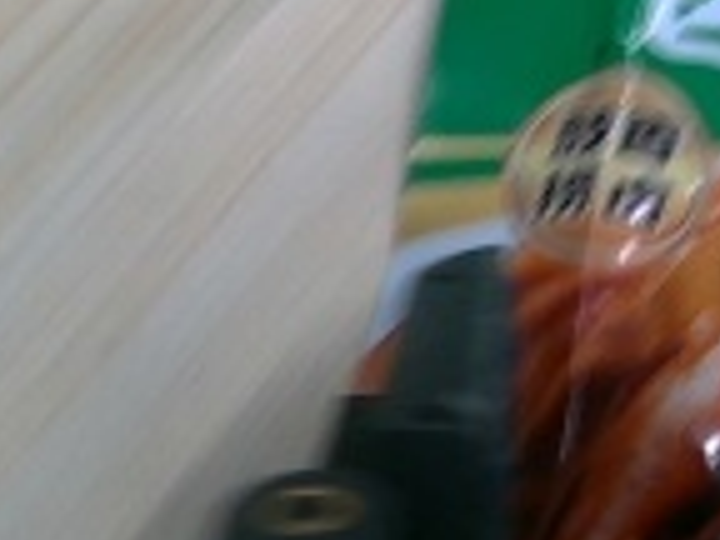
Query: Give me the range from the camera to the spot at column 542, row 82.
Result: 14.3cm
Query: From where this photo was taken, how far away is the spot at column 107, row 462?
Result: 12.8cm
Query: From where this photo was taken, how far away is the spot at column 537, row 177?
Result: 13.7cm
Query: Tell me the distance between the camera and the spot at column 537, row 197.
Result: 13.6cm
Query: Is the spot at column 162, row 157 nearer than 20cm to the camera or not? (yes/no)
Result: yes
